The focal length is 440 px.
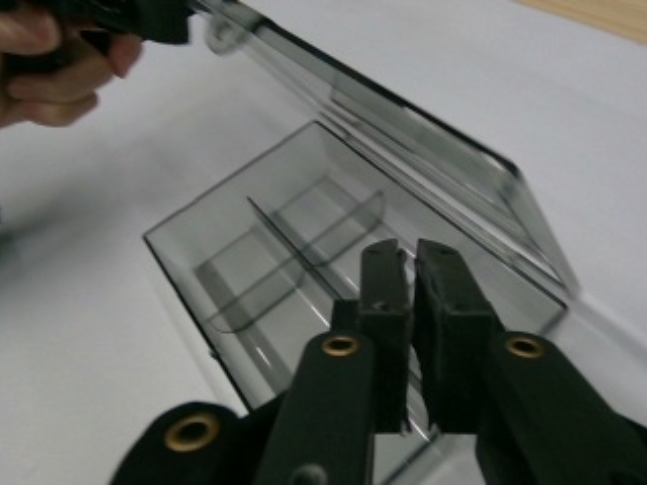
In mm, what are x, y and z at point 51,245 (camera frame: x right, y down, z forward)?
(-199, 2, 340)

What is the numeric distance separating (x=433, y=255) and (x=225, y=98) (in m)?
0.350

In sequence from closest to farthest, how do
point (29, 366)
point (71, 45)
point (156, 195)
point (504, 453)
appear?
1. point (504, 453)
2. point (71, 45)
3. point (29, 366)
4. point (156, 195)

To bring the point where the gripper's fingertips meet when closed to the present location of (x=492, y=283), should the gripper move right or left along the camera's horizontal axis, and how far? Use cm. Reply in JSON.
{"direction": "right", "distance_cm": 6.8}

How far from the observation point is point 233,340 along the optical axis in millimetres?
252

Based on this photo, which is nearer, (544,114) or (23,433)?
(23,433)

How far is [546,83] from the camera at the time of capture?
307 mm

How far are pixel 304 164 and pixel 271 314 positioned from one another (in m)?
0.099

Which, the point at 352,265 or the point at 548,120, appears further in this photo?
the point at 548,120

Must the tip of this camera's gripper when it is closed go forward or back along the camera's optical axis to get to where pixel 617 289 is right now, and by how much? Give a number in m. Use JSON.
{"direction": "forward", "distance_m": 0.097}

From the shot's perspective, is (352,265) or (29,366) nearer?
(352,265)

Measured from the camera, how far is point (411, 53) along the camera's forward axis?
0.369 metres

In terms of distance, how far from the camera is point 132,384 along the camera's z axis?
25.2 cm

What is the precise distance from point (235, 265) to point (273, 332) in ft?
0.186

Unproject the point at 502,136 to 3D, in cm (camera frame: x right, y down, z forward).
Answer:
(12.2, -7.2, 28.9)

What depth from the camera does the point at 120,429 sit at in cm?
23.9

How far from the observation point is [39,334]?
0.292m

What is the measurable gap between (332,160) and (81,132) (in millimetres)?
267

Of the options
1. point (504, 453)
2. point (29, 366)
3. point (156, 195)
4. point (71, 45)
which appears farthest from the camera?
point (156, 195)

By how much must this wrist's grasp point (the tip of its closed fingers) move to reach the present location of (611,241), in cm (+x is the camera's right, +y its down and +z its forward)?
(13.7, -0.7, 11.3)

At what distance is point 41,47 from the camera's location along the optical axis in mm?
198

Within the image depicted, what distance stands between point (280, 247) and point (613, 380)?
0.193m

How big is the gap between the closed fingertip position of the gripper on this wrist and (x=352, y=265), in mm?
146

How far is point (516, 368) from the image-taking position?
63 mm

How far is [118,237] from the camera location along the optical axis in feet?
1.073

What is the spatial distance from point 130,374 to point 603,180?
11.68 inches

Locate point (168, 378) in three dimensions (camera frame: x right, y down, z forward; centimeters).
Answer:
(-8.4, 7.5, 24.8)
